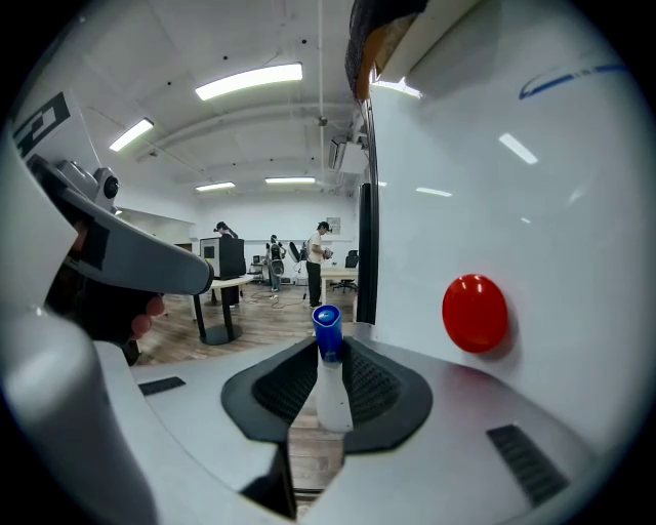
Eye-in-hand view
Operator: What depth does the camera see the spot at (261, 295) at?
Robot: 135.3 inches
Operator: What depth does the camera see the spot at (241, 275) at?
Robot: 73.0 inches
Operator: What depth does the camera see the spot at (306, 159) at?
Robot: 127.4 inches
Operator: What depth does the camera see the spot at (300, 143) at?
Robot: 106.0 inches
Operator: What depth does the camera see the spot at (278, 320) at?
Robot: 89.9 inches
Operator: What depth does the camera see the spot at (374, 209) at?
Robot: 6.8 inches
